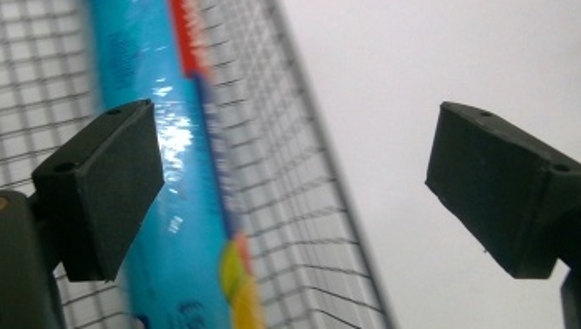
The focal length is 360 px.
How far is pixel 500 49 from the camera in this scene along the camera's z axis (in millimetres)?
307

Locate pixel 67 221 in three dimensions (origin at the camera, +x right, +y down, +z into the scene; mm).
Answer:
(-44, 11, 69)

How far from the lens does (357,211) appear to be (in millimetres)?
231

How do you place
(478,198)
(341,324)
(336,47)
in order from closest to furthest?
(478,198)
(341,324)
(336,47)

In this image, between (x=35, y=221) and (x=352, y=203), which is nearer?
(x=35, y=221)

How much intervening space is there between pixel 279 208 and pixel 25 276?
166mm

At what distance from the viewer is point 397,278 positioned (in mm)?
230

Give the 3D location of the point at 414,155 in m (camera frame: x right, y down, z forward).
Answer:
(0.086, -0.007, 0.255)

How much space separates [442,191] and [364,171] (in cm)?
13.9

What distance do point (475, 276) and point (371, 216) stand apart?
0.087m

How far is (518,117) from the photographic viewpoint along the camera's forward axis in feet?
0.971

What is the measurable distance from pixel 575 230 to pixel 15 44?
246 millimetres

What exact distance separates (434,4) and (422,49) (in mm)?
47

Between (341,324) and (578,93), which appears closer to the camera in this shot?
(341,324)

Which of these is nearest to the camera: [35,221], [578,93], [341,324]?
[35,221]

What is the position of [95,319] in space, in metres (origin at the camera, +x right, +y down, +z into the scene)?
(-0.094, 0.075, 0.170)

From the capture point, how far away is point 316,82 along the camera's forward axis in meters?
0.242

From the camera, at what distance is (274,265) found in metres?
0.206

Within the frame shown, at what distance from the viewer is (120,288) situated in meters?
0.176

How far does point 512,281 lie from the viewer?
25.9 centimetres

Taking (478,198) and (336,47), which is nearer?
(478,198)

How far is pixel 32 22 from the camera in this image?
19.1 centimetres

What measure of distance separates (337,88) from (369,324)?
150mm
